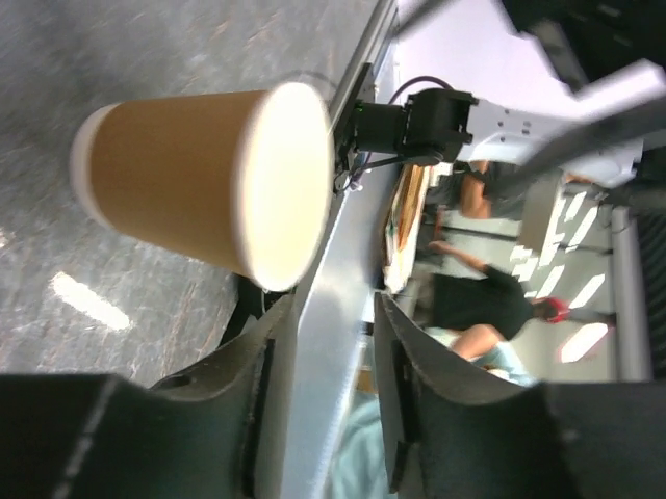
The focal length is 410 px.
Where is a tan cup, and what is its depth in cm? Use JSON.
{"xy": [219, 179], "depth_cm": 13.9}
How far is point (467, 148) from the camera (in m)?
0.473
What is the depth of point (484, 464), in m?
0.049
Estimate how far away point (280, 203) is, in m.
0.164
